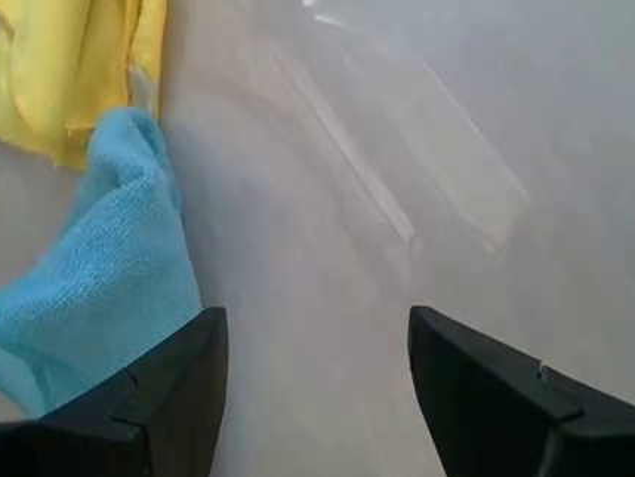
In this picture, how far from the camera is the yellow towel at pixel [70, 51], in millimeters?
That's 229 millimeters.
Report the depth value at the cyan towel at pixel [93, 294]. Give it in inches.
The camera is 7.0 inches from the cyan towel at pixel [93, 294].
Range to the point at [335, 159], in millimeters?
It's roughly 202 millimeters from the lens.
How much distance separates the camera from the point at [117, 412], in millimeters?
The point at [117, 412] sits about 59 millimeters away.
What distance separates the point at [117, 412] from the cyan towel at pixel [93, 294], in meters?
They're about 0.133 meters apart.
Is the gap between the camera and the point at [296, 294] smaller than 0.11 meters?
No.
